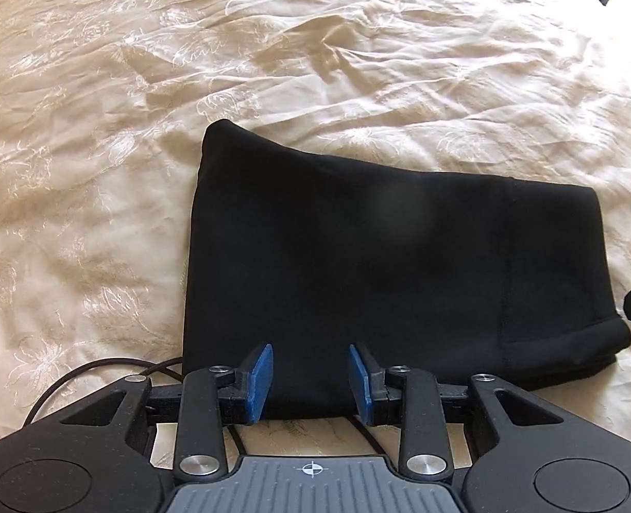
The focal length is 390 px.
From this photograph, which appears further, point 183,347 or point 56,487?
point 183,347

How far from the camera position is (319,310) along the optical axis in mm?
249

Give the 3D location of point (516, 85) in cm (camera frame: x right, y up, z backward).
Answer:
(22.4, 19.2, -35.7)

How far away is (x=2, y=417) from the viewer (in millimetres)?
203

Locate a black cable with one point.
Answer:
[74,371]

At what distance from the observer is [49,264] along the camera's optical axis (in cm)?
25.8

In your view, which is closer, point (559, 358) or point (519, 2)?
point (559, 358)

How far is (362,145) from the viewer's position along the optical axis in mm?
307

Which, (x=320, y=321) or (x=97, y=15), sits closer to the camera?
(x=320, y=321)

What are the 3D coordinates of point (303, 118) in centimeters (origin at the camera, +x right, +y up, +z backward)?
(-1.0, 12.1, -32.3)

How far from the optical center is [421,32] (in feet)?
1.277

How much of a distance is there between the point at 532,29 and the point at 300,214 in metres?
0.467

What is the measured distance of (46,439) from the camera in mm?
57

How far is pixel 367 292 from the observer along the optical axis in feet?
0.832

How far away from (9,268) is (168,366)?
180mm

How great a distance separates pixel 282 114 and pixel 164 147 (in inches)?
4.25

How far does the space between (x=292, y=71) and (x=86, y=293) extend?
0.915ft

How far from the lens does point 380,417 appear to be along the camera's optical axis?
0.316 feet

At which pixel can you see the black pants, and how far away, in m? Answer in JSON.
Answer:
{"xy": [381, 271], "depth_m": 0.258}
